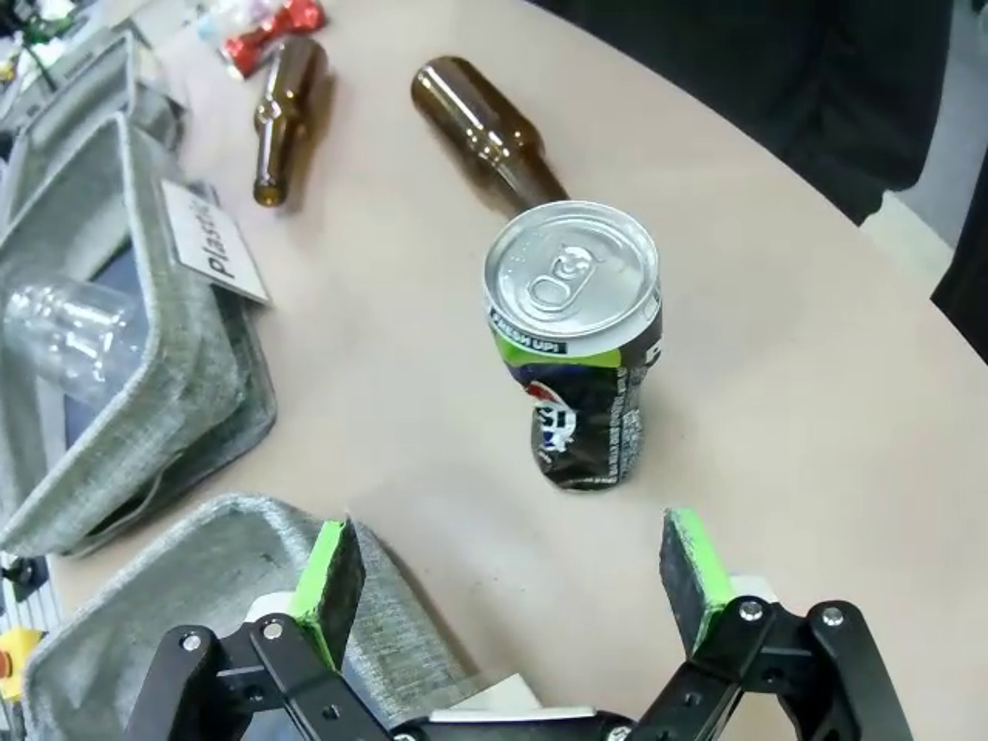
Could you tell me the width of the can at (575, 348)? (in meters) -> roughly 0.049 meters
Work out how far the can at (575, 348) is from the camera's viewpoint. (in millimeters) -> roughly 159 millimeters
